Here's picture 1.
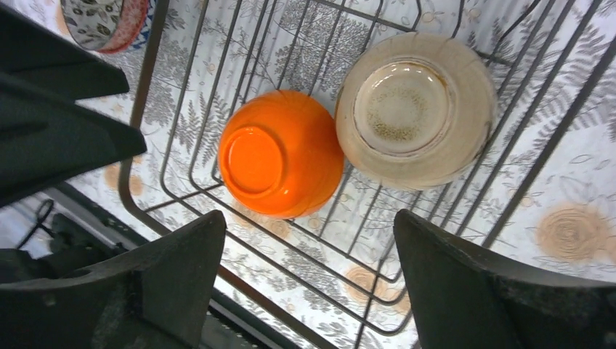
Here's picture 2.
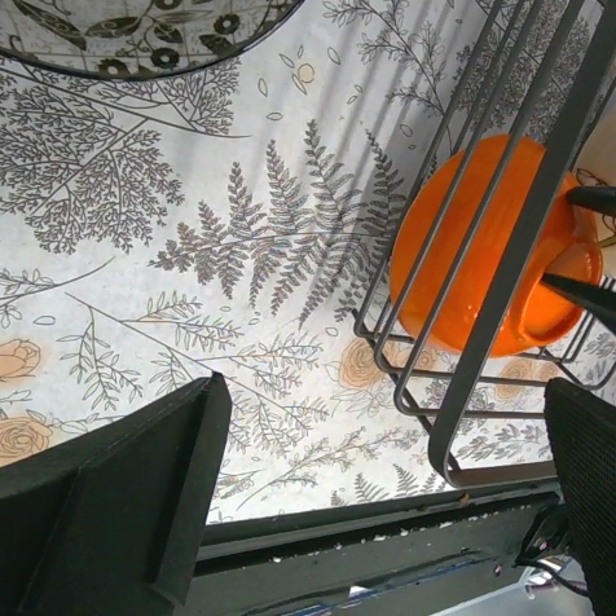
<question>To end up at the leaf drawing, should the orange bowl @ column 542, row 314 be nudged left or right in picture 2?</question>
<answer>Left</answer>
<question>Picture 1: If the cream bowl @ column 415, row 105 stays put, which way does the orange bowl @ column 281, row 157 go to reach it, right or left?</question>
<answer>Right</answer>
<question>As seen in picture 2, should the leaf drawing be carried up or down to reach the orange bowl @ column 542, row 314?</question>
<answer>Down</answer>
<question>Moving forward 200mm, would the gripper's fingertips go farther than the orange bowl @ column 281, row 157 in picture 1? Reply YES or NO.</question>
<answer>YES</answer>
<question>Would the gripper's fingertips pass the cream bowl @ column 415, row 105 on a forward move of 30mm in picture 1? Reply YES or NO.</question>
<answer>NO</answer>
